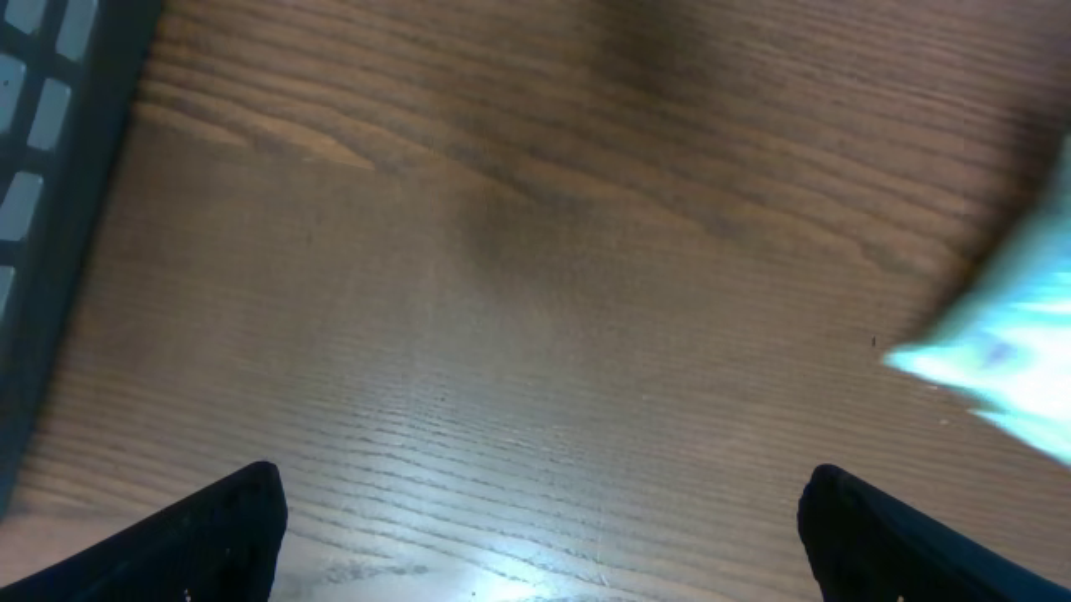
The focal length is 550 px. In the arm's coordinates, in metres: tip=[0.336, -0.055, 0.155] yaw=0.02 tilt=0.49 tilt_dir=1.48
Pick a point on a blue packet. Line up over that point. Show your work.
Blue packet: at (991, 352)
Where the gripper would land: (516, 383)
Gap right in the image ≈ 0.240 m
Gap up in the image ≈ 0.016 m
Image right, in the arm's axes = (cos(yaw), sin(yaw)) = (cos(0.02), sin(0.02)) = (1.000, 0.020)
Image up, in the arm's axes = (-sin(yaw), cos(yaw)) = (-0.020, 1.000)
Move = gap right · image right + gap up · image up = 0.240 · (1.000, 0.020) + 0.016 · (-0.020, 1.000) = (0.240, 0.021) m
Target = tip + move = (0.336, -0.055) + (0.240, 0.021) = (0.576, -0.034) m
Distance to move = √(0.240² + 0.021²) = 0.241 m
Lined up before the move (within 0.02 m)? 0.241 ≥ 0.02, so no
